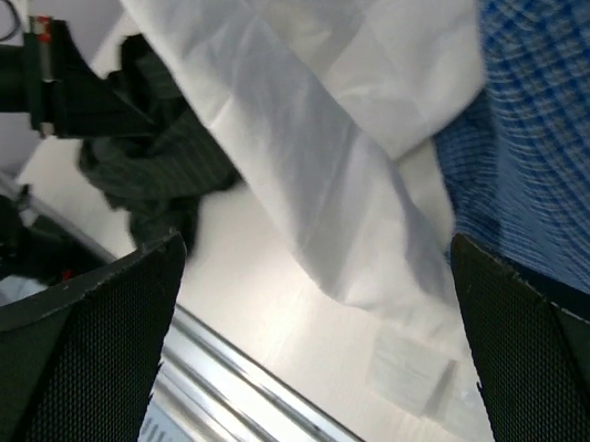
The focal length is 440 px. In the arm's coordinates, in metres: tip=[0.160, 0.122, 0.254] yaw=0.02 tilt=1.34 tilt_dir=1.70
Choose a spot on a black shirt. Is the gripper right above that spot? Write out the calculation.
Black shirt: pixel (149, 148)
Going straight down, the gripper lands at: (437, 318)
Error right in the image ≈ -0.279 m
Error up in the image ≈ 0.189 m
Image right, in the arm's axes = (cos(yaw), sin(yaw)) = (cos(0.02), sin(0.02)) = (1.000, 0.020)
Image up, in the arm's axes = (-sin(yaw), cos(yaw)) = (-0.020, 1.000)
Move = error right · image right + error up · image up = -0.279 · (1.000, 0.020) + 0.189 · (-0.020, 1.000) = (-0.283, 0.183) m
Goal = tip + move = (0.160, 0.122) + (-0.283, 0.183) = (-0.123, 0.305) m
Length of the move = √((-0.283)² + 0.183²) = 0.337 m
Lined up (within 0.02 m)? 0.337 ≥ 0.02, so no
